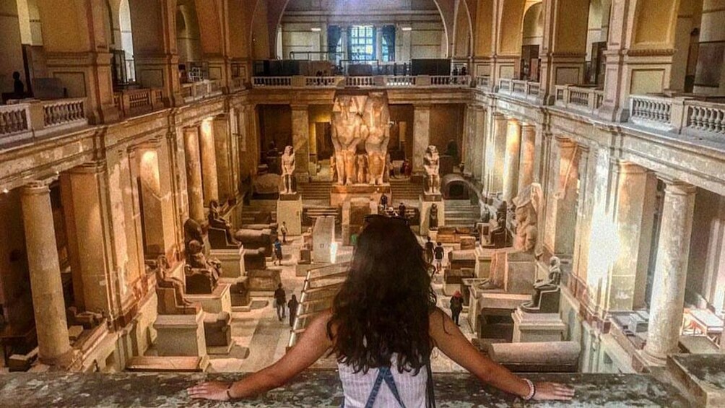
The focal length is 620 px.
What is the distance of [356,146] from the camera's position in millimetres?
23219

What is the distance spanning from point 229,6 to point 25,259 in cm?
1532

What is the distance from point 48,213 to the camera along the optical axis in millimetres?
10812

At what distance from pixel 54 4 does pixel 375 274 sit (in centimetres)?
1224

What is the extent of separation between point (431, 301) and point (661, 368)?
150 centimetres

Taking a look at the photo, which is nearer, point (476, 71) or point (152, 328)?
point (152, 328)

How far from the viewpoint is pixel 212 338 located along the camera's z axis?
14836 millimetres

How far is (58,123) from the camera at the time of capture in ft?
37.2

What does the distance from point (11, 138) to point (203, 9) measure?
14567 mm

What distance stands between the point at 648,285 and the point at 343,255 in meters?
9.14

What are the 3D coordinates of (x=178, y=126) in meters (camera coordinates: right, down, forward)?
(-5.37, -2.25, 18.00)

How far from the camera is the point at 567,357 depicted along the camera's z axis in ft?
39.9

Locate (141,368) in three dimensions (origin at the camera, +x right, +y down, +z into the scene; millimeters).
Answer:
(-4372, 3263, 12266)

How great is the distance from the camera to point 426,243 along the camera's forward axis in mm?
20688

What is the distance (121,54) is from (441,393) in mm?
25053

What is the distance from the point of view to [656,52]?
1245 centimetres

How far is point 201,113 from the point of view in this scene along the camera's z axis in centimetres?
2078

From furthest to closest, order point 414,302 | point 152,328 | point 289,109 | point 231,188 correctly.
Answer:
point 289,109, point 231,188, point 152,328, point 414,302

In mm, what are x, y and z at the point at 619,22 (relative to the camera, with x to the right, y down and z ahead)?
(5290, -3725, 12719)

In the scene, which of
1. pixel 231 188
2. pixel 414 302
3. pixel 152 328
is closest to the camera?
pixel 414 302

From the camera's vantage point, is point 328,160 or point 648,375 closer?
point 648,375

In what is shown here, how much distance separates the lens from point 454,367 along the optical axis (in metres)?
13.5
